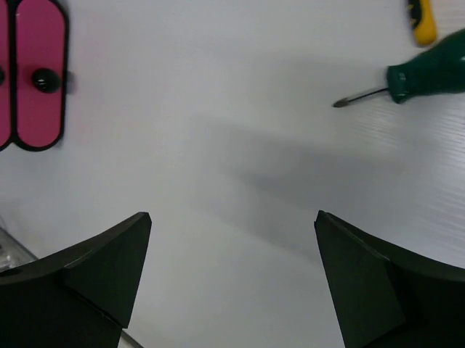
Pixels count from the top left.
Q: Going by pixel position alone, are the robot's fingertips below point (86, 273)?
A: no
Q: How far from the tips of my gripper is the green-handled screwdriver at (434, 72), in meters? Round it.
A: approx. 0.14 meters
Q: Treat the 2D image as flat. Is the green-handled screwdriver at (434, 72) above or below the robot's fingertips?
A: above
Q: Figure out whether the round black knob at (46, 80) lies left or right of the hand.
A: left
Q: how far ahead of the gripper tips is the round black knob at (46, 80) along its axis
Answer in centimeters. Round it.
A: approx. 23 centimeters
